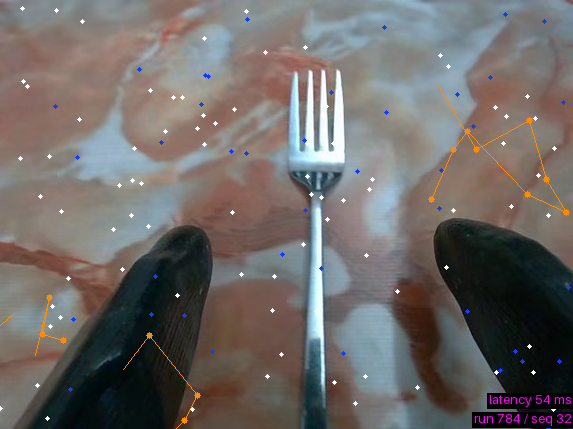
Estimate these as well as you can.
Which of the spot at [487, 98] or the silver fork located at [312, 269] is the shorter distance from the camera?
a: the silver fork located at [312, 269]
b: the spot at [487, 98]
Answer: a
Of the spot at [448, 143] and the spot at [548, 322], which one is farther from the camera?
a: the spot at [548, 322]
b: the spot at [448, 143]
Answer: b
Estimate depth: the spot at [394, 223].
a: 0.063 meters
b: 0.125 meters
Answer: b
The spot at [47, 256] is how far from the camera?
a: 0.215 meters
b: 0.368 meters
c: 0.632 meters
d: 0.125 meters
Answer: d
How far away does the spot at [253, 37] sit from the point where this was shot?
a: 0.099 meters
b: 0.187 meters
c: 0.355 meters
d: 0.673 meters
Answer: b
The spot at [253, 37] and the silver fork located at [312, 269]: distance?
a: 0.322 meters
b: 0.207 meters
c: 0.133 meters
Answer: c
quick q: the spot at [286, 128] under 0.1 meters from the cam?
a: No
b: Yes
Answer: a
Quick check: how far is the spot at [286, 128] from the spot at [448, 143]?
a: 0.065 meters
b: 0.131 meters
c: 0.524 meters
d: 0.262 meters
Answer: a
